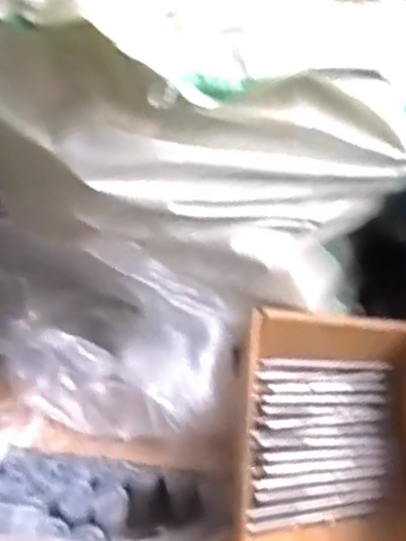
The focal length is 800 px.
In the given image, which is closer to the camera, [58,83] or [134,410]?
[58,83]

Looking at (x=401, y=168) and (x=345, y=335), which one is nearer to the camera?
(x=401, y=168)

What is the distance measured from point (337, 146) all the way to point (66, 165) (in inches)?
10.85

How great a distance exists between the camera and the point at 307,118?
0.78 meters

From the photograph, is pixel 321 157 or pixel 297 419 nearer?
pixel 321 157

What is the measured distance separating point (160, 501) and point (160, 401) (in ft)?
0.34

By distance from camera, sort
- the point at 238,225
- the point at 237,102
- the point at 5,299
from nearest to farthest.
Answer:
1. the point at 237,102
2. the point at 238,225
3. the point at 5,299

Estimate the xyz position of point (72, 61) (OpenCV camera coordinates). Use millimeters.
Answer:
(-120, -195, 753)

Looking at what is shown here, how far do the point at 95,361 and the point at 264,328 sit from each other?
19.4 centimetres

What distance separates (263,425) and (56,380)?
0.23 meters

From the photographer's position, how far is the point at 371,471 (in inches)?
33.89

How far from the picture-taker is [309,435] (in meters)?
0.88

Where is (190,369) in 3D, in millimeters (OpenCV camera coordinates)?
(-12, 106, 874)

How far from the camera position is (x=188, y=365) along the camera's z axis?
2.872ft

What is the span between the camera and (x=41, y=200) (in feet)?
2.93

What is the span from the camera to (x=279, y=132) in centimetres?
79.1

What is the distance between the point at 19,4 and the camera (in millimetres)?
682

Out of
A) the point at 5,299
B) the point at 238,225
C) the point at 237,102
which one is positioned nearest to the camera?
the point at 237,102

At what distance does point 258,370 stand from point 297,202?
0.653ft

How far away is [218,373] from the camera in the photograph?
872mm

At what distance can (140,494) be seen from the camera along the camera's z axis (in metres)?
0.88

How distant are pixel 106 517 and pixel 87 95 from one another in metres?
0.43

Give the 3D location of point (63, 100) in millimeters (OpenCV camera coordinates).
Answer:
(-140, -172, 819)
